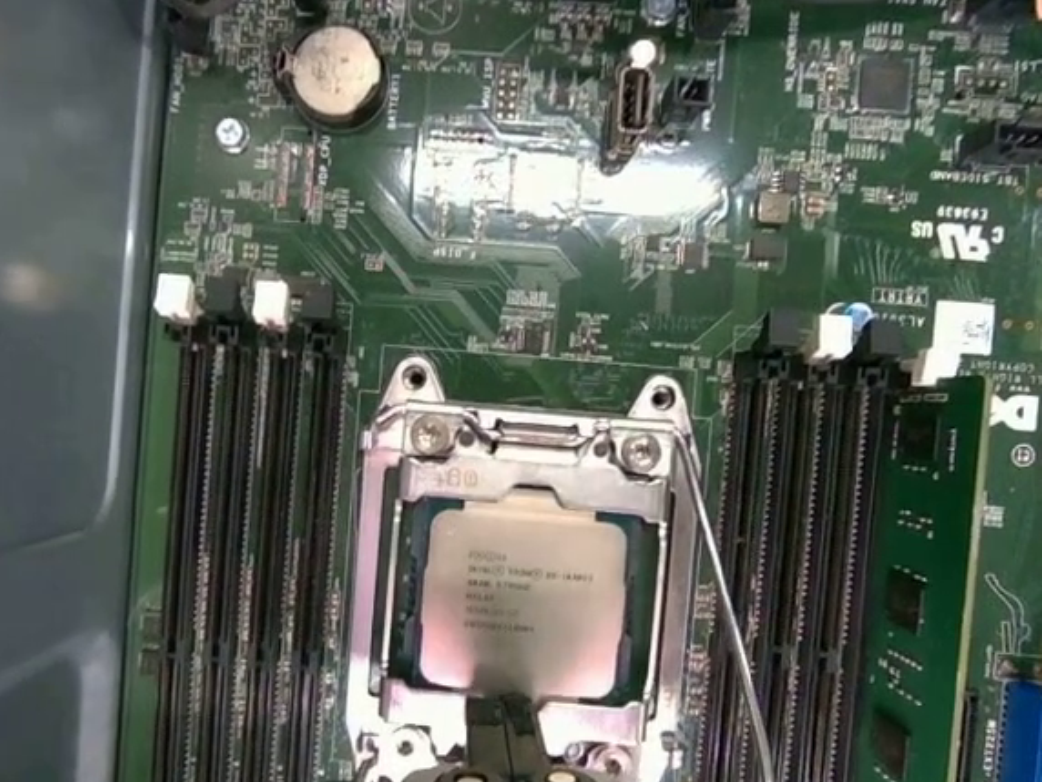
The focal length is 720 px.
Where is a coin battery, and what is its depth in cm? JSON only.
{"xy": [332, 72], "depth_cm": 15.8}
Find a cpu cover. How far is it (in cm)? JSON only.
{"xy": [512, 473], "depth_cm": 15.7}
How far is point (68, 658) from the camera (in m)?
0.15
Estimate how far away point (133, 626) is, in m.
0.17
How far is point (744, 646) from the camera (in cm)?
16.1
